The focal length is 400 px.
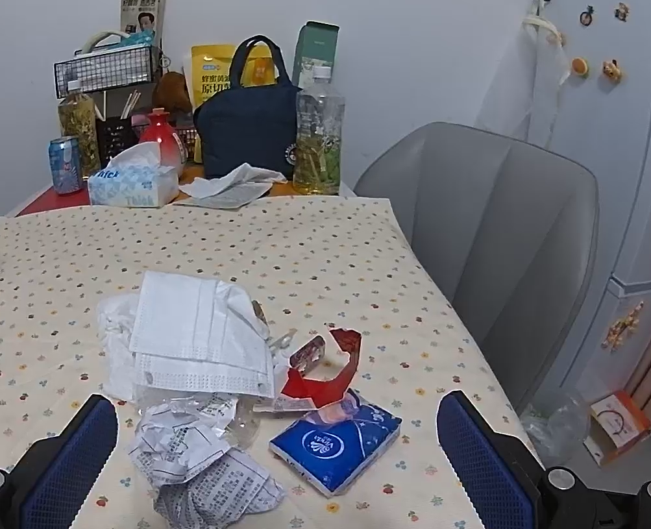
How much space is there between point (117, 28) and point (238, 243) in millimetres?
761

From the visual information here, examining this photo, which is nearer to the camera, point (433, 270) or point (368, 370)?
point (368, 370)

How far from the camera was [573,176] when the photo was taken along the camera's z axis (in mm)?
539

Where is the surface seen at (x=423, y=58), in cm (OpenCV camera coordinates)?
(30.2, -60.0, 103.8)

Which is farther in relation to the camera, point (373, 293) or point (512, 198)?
point (512, 198)

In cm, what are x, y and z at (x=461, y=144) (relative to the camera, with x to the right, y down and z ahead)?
(26.3, -22.7, 70.6)

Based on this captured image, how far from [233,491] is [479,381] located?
0.739ft

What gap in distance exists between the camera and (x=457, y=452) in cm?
9.8

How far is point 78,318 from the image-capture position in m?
0.336

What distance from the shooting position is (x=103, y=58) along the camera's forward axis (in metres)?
0.742

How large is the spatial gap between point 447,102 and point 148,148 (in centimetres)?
89.9

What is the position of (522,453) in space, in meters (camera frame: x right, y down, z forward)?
(0.048, 0.043, 0.079)

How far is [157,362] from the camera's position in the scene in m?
0.237

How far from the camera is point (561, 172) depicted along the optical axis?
0.559 m

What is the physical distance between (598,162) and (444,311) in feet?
2.896

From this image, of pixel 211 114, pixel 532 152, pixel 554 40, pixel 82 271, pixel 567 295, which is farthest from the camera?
pixel 554 40

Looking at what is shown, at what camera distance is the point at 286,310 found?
0.384m

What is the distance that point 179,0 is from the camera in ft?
2.730

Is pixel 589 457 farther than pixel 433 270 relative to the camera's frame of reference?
Yes

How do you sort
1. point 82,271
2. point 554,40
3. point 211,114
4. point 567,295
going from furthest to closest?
point 554,40, point 211,114, point 567,295, point 82,271

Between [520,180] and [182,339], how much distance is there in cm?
59.9

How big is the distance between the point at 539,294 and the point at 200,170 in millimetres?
692

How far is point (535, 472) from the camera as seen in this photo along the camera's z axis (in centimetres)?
7.1
